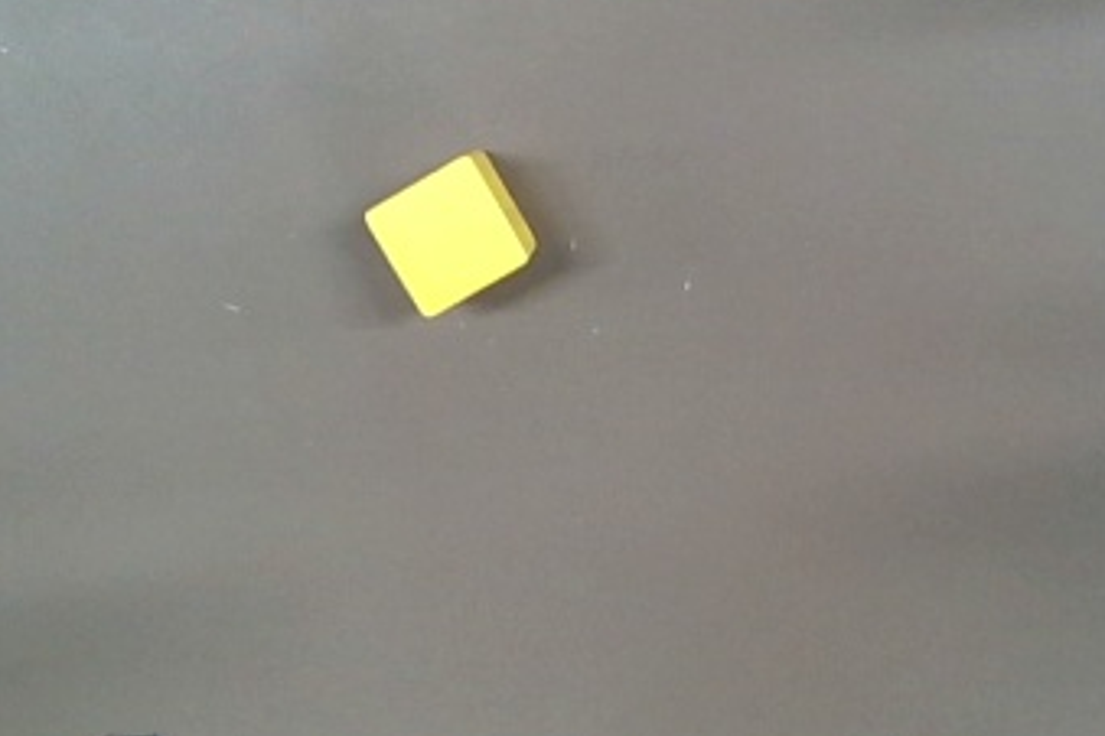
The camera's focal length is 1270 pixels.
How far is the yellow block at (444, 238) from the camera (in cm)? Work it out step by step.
Actual size ≈ 5.3 cm
Edge pixels: (396, 267), (511, 199)
Size in pixels = √((511 − 396)² + (267 − 199)²) = 134 px
Depth = focal length × actual size ÷ size in pixels = 1270 × 5.3 ÷ 134 = 50.2 cm
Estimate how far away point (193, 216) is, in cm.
54.6
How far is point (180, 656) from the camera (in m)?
0.585
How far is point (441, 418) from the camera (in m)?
0.563
